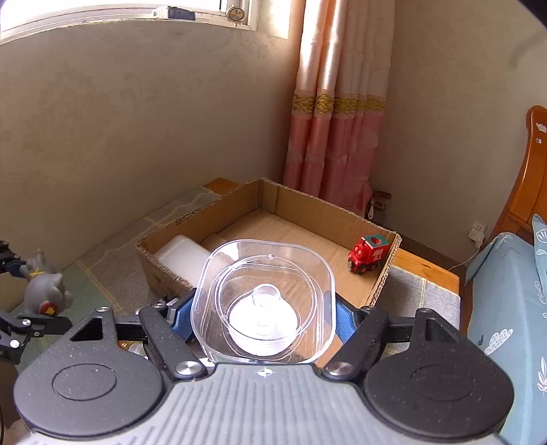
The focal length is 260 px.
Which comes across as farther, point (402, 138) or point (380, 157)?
point (380, 157)

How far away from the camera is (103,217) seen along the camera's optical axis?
36.6 centimetres

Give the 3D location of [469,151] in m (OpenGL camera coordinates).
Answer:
(0.939, 0.354, -0.920)

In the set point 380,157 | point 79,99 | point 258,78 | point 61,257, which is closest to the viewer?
point 79,99

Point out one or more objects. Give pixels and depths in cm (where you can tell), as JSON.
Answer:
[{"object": "clear plastic lid", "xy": [263, 302]}, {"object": "white container", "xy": [181, 257], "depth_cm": 29.0}, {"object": "red toy train", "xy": [368, 254], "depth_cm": 33.7}, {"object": "box", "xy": [376, 284], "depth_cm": 26.6}]

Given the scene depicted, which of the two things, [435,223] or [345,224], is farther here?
[435,223]

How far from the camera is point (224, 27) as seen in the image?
0.40 metres

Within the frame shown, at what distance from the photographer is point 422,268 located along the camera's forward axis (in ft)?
1.30

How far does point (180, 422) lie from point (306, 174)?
73.3cm

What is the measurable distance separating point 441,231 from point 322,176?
2.948 ft

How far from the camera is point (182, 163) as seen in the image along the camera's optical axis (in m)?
0.48

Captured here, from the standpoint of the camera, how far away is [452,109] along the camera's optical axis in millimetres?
891

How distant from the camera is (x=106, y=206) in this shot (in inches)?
14.34

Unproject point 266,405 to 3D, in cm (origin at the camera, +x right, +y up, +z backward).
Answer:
(-0.1, -3.8, -4.3)

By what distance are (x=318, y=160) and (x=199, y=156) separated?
343mm

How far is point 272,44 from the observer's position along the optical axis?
1.765 feet

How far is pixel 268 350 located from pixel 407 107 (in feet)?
4.17

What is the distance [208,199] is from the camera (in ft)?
1.65
